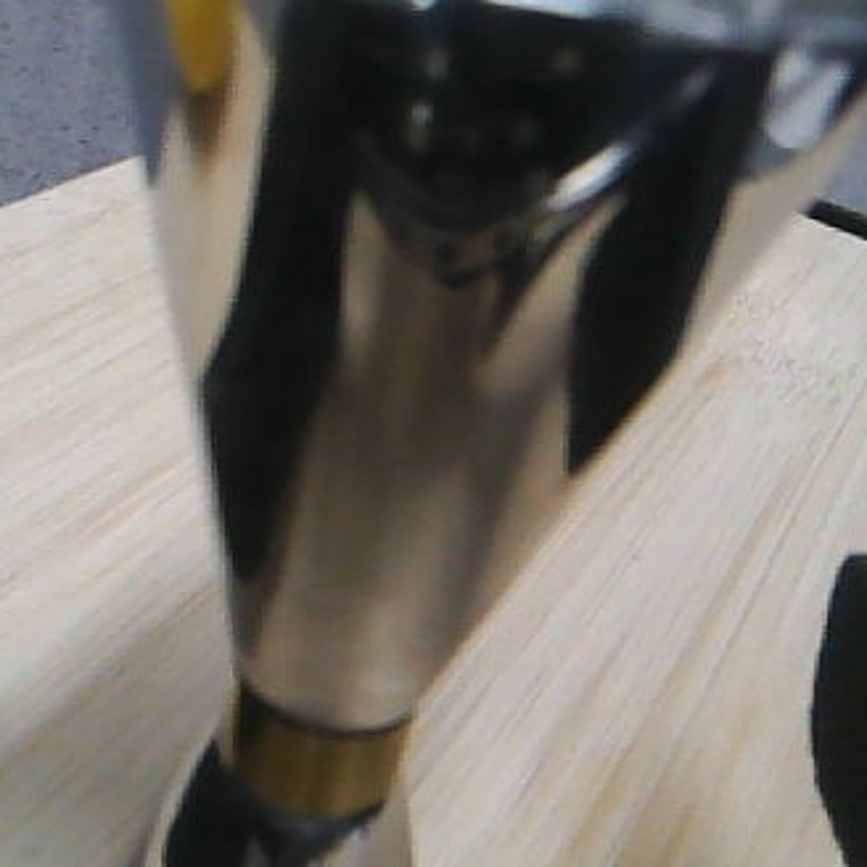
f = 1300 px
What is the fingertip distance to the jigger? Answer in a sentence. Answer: The distance from the fingertips to the jigger is 75 millimetres.
